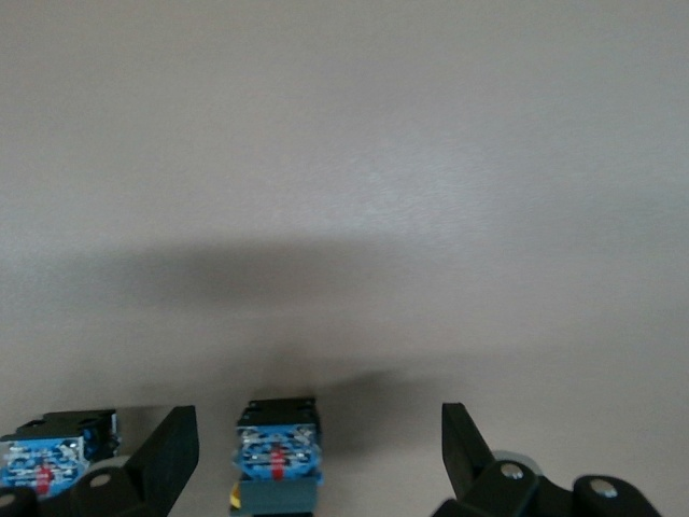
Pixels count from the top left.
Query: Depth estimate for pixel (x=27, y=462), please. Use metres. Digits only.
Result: 0.171
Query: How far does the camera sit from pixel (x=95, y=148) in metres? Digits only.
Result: 0.192
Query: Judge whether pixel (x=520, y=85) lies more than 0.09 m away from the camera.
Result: Yep.
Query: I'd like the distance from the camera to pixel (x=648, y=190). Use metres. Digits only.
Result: 0.203
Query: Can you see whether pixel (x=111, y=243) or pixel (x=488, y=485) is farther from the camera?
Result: pixel (x=111, y=243)
